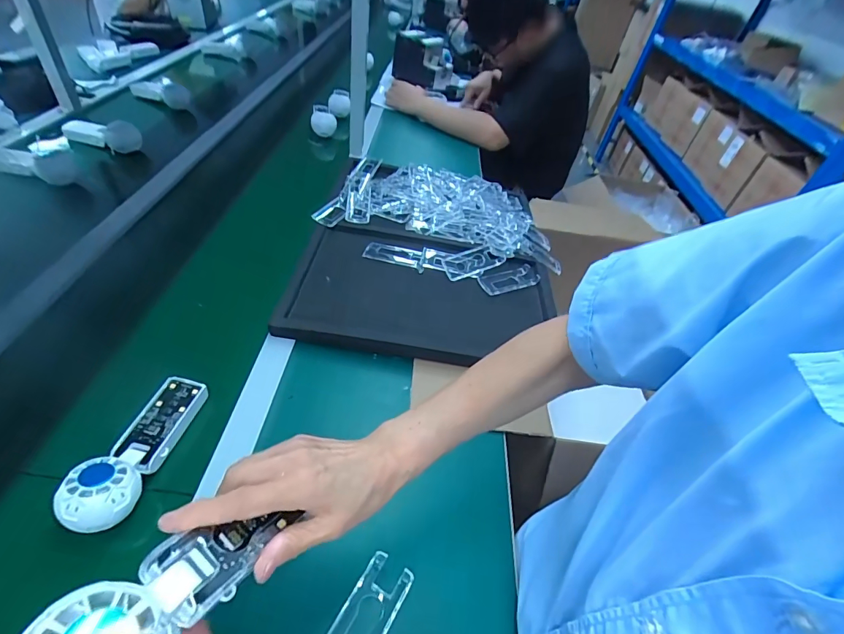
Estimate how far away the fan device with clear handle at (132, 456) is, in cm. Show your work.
Edges: (61, 525), (207, 387)
Real span: about 20.8 cm
Span in pixels = sqrt((207 - 61)^2 + (525 - 387)^2) = 201 px
Focal length: about 410 px
Depth = focal length * real span / span in pixels = 410 * 20.8 / 201 = 42.4 cm
